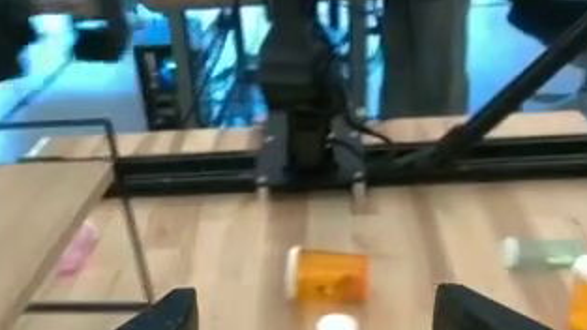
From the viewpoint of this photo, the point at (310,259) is 20.7 inches away.
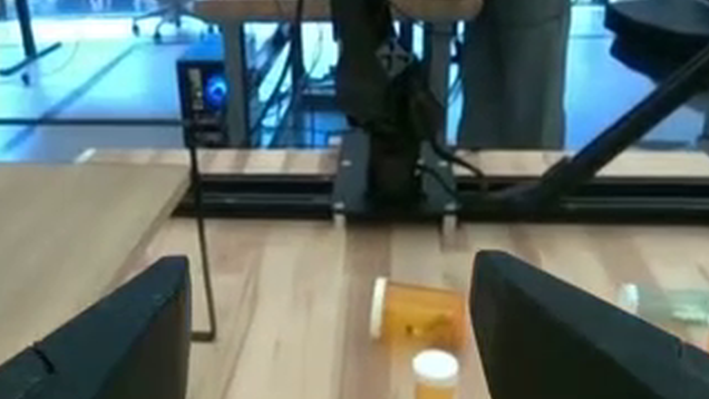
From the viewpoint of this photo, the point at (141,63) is 163.9 inches away.
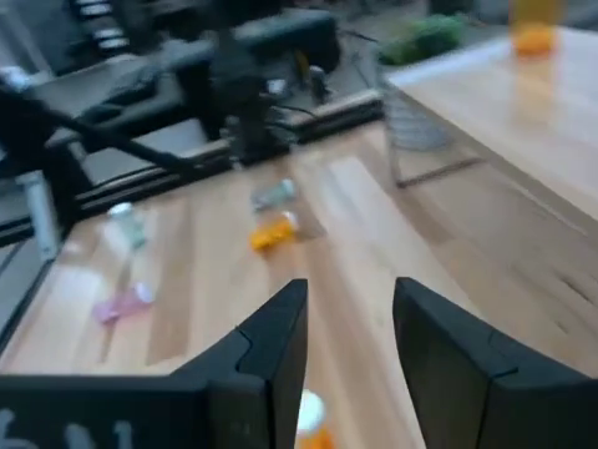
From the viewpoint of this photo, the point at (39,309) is 21.8 inches away.
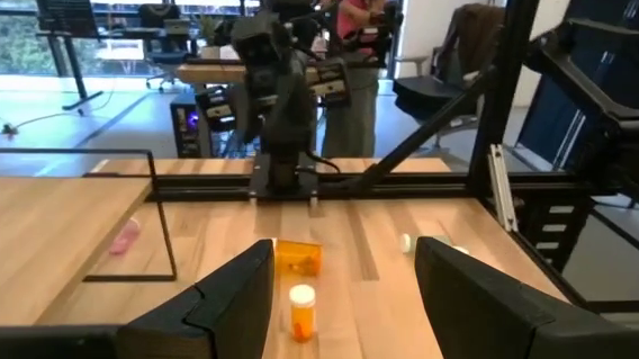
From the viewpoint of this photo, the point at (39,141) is 114.4 inches away.
